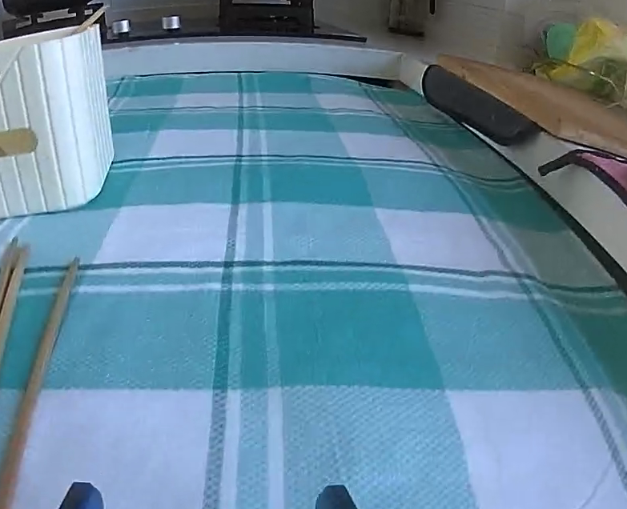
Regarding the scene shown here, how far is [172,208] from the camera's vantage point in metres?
0.326

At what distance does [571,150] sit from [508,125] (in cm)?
8.9

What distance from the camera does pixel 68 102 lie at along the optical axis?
11.28 inches

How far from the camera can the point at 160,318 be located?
0.748ft

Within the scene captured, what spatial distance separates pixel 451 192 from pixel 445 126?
21.2cm

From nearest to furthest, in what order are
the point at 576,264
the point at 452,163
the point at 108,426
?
the point at 108,426
the point at 576,264
the point at 452,163

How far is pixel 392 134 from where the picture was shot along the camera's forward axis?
1.685 ft

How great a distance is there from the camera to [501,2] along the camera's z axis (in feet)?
2.620

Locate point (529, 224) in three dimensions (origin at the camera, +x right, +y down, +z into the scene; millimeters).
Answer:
(174, -31, 369)

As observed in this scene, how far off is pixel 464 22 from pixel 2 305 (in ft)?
3.378

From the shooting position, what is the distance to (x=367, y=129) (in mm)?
518

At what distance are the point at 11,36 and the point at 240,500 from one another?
1.014 metres

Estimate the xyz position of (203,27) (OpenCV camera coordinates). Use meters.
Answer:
(-0.178, -0.434, 0.841)

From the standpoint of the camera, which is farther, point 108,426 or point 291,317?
point 291,317

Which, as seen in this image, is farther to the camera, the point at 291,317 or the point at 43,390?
the point at 291,317

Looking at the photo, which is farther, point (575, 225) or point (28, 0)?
point (28, 0)

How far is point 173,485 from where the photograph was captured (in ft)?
0.494

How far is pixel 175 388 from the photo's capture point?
190 millimetres

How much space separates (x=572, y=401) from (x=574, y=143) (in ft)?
0.836

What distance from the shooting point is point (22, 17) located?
2.676ft

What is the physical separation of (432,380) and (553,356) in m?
0.080

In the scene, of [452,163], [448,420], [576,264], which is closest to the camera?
[448,420]

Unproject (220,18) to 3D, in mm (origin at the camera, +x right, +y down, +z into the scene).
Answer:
(-155, -476, 890)
